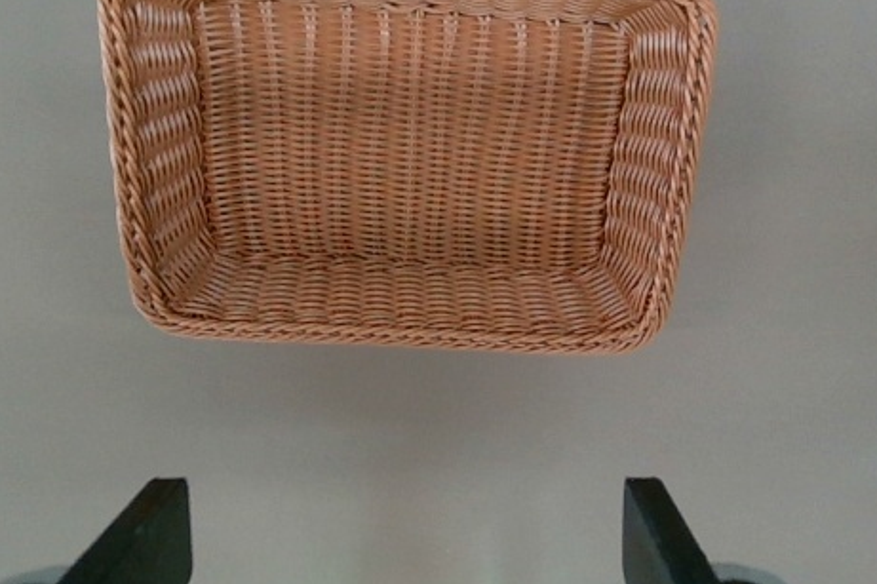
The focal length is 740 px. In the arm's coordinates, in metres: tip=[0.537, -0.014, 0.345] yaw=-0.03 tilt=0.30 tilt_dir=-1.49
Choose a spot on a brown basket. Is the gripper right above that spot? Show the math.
Brown basket: at (379, 141)
Going straight down, the gripper lands at: (418, 113)
Offset right in the image: about -0.026 m
Offset up in the image: about -0.018 m
Image right, in the arm's axes = (cos(yaw), sin(yaw)) = (cos(-0.03), sin(-0.03)) = (1.000, -0.030)
Image up, in the arm's axes = (-sin(yaw), cos(yaw)) = (0.030, 1.000)
Move = offset right * image right + offset up * image up = -0.026 * (1.000, -0.030) + (-0.018) * (0.030, 1.000) = (-0.027, -0.017) m
New position = tip + move = (0.537, -0.014) + (-0.027, -0.017) = (0.510, -0.031) m
Distance to move = sqrt((-0.027)^2 + (-0.017)^2) = 0.032 m
Lined up (within 0.02 m)? 0.032 >= 0.02, so no
